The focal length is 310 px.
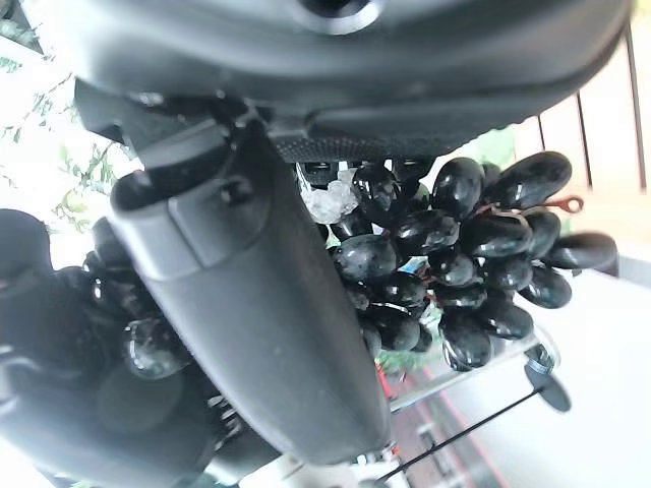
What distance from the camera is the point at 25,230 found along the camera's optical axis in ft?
0.352

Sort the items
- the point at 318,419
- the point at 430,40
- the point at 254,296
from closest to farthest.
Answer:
the point at 430,40 < the point at 254,296 < the point at 318,419

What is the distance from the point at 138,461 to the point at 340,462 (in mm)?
80

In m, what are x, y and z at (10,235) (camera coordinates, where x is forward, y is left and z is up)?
(0.103, 0.107, 0.007)

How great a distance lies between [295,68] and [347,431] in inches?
3.77

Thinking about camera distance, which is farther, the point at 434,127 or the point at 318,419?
the point at 318,419

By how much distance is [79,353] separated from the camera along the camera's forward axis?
0.109 meters

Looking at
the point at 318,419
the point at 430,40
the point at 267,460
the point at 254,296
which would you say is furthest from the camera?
the point at 267,460

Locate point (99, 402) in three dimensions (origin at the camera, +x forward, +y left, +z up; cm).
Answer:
(10.9, 8.0, -5.3)

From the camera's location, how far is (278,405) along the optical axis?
0.081m

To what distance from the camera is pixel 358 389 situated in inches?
3.65

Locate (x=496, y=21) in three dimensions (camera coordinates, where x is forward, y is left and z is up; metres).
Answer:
(0.043, -0.024, 0.033)

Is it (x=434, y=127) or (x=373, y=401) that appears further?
(x=373, y=401)

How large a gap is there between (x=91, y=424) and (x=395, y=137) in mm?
134

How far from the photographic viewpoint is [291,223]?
0.066m

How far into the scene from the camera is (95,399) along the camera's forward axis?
108 millimetres

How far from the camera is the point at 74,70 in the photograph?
0.159 ft

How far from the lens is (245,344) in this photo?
0.070 meters

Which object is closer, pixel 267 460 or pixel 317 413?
pixel 317 413

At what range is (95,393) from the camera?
0.109 metres

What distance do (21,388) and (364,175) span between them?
13.2 centimetres

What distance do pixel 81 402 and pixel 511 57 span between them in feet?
0.490
